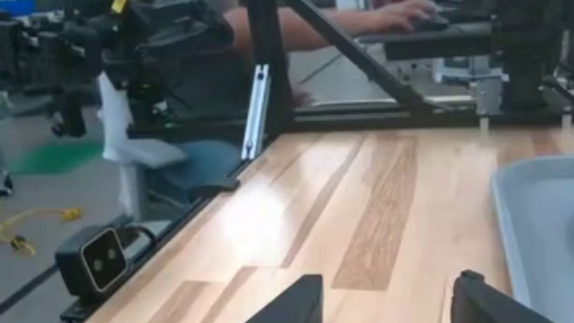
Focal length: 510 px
Point (196, 289) and point (479, 162) differ in depth, and the closer of them is point (196, 289).
The depth of point (475, 253) is 41 cm.
Checking point (573, 234) against point (491, 203), the one with less depth is point (573, 234).
In the depth comparison of point (24, 293) and point (223, 145), the closer one is point (223, 145).
